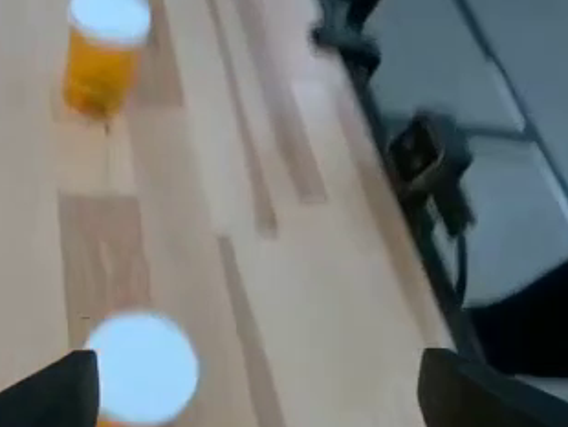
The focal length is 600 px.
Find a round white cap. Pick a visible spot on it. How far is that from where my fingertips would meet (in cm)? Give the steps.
Where the fingertips would meet: at (266, 376), depth ~ 11.0 cm
Round white cap: at (107, 2), depth ~ 32.6 cm
Ahead = object depth - fingertip depth = 32.6 - 11.0 = 21.6 cm
Right of the fingertips ~ -6.8 cm
Down from the fingertips ~ -16.8 cm
Total distance = sqrt(ahead**2 + right**2 + down**2) = sqrt(21.6**2 + (-6.8)**2 + (-16.8)**2) = 28.2 cm
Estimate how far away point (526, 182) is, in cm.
189.6
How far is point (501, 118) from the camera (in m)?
2.029
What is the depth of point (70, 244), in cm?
32.0
